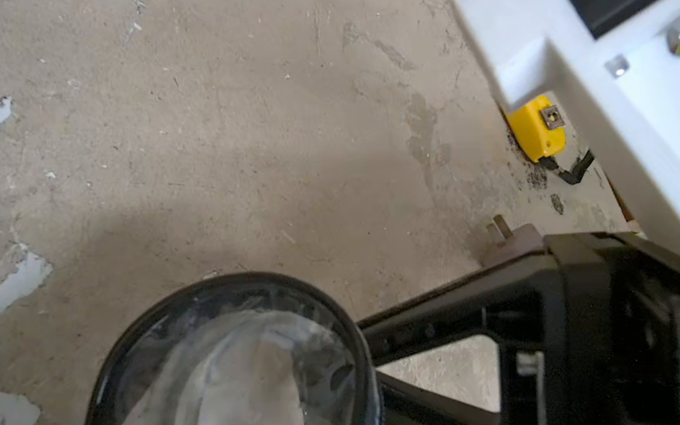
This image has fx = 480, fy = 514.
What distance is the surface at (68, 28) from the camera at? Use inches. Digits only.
7.9

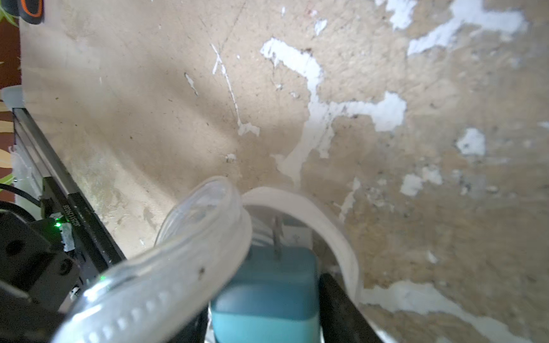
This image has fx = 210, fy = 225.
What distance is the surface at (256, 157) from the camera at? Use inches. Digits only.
4.7

